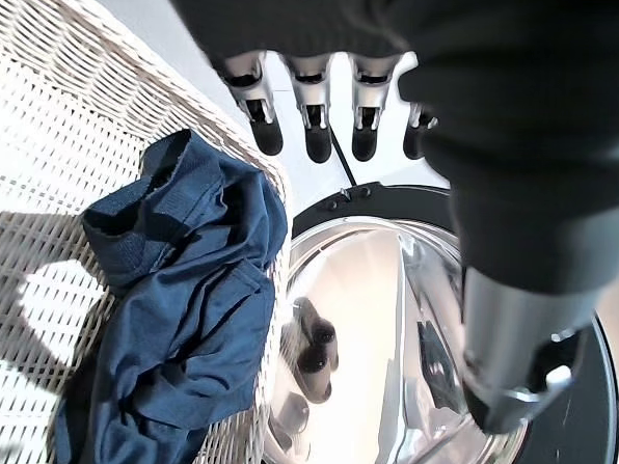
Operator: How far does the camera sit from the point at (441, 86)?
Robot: Around 5.8 cm
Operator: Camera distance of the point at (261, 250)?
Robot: Around 29.7 cm
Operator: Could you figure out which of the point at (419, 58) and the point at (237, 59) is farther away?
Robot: The point at (237, 59)
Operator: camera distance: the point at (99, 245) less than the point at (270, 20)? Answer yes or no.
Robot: No
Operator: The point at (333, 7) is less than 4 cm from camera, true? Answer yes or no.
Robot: No
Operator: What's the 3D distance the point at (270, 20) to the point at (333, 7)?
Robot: Around 1.5 cm
